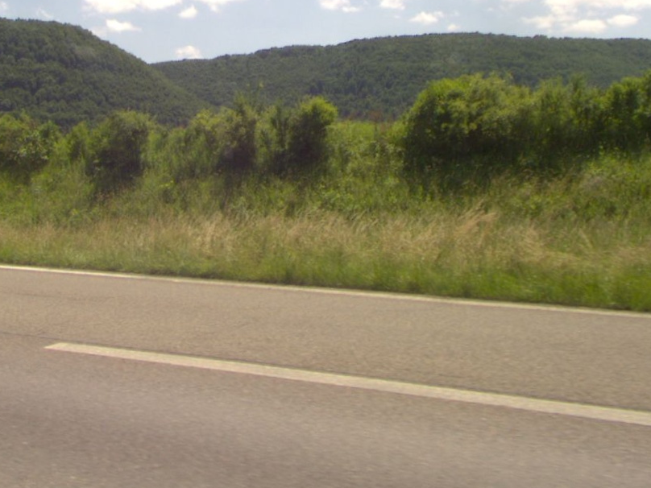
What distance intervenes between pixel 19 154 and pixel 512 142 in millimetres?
22159

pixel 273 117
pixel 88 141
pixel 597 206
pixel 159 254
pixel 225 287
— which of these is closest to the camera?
pixel 225 287

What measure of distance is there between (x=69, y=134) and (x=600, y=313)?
97.2 ft

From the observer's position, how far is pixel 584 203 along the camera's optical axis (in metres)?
25.3

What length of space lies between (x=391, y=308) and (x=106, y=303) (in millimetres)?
3691

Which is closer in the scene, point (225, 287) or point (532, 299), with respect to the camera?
point (532, 299)

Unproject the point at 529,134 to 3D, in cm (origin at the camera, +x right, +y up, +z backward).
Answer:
(671, 364, -2855)

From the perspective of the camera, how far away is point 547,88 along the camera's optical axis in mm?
27898

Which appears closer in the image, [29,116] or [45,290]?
[45,290]

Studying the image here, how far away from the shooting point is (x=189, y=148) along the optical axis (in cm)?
3206

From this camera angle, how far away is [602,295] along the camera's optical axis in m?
11.5

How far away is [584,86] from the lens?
27.9 metres

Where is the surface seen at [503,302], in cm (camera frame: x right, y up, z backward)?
(233, -74, -1157)

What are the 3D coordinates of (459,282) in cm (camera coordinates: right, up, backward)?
(188, -51, -1232)

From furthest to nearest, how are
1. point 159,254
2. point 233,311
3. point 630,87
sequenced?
point 630,87, point 159,254, point 233,311

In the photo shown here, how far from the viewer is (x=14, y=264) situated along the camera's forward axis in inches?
609

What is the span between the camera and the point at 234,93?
31.8 meters

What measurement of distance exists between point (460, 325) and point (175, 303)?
3.58 metres

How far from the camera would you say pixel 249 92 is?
3173 centimetres

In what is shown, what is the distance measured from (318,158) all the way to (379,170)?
107 inches

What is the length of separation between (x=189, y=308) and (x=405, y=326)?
8.90 feet

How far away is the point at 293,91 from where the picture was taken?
30594 millimetres

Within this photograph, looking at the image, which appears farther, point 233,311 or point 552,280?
point 552,280
